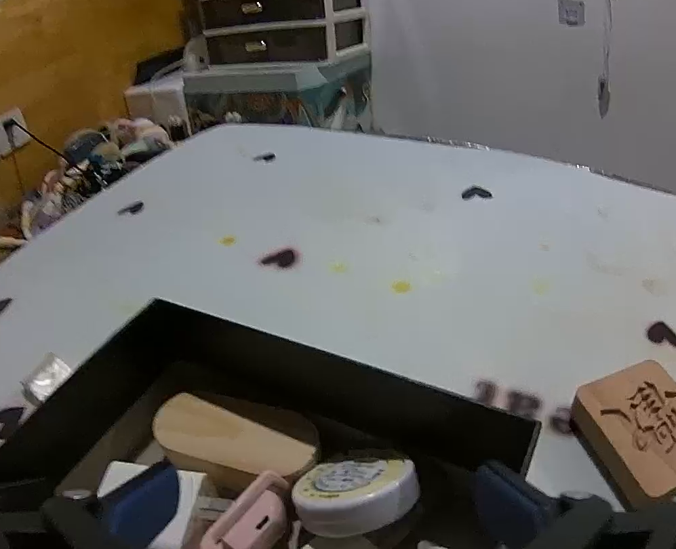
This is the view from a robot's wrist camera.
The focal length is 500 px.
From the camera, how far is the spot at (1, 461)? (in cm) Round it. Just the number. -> 17
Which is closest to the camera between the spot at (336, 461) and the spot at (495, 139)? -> spot at (336, 461)
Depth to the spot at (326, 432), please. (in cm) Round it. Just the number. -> 23
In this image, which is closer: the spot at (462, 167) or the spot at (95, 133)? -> spot at (462, 167)
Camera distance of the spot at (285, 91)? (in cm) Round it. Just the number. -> 98
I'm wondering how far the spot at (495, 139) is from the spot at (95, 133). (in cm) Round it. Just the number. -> 90
